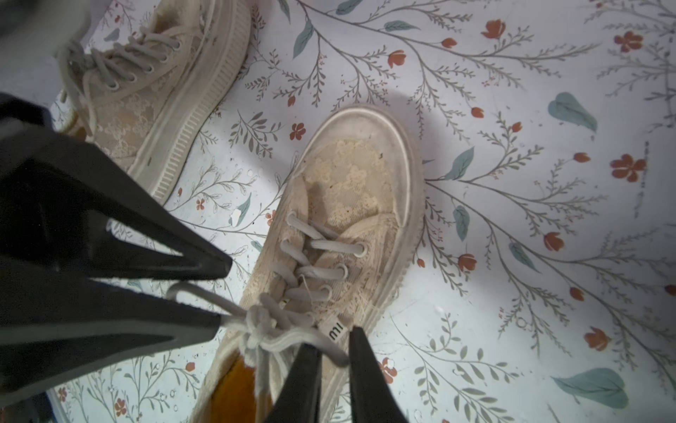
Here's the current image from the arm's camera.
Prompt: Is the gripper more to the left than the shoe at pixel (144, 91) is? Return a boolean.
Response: False

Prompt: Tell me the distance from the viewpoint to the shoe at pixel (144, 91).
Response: Approx. 209 millimeters

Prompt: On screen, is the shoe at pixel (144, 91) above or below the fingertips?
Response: Above

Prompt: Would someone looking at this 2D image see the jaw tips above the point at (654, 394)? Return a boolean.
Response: True

